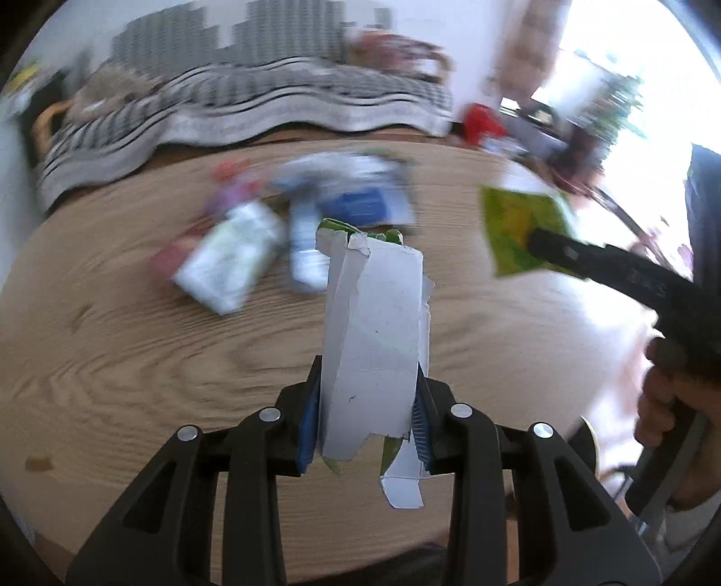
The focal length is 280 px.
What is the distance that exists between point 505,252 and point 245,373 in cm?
20.7

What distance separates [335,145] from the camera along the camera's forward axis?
441 mm

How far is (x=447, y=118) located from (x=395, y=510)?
1297 millimetres

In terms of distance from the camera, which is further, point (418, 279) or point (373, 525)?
point (373, 525)

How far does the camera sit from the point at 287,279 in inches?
9.71

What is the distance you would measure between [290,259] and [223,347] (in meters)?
0.102

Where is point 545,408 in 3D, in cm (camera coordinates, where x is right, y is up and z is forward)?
(17.4, -10.9, 20.2)

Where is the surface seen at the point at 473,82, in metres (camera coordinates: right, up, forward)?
(0.915, 1.715, 1.642)

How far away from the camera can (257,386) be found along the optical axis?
184 millimetres

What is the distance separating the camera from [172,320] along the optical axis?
0.656ft

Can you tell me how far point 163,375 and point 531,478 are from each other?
23.4 centimetres

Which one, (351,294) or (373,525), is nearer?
(351,294)

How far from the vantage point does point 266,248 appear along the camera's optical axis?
238mm

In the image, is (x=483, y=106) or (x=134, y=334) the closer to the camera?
(x=134, y=334)

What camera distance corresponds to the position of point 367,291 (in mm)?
104

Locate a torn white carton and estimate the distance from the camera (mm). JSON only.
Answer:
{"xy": [374, 338], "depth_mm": 98}

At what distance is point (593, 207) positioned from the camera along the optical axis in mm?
1902

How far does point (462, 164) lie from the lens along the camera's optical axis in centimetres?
48.8
